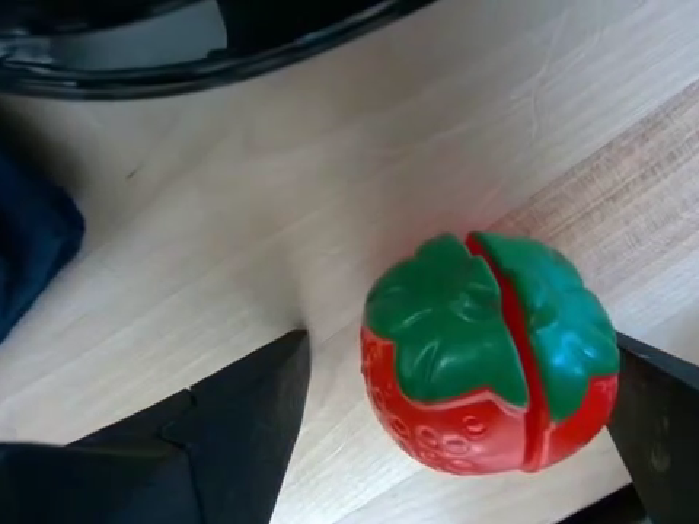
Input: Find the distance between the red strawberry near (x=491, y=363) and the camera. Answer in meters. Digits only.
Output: 0.074
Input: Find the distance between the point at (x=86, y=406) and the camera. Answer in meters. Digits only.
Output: 0.118
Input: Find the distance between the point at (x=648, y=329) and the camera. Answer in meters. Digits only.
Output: 0.112
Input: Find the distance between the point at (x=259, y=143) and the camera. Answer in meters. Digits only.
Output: 0.094
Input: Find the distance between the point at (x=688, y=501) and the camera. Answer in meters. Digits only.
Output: 0.068
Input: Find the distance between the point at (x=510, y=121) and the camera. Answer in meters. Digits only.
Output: 0.093
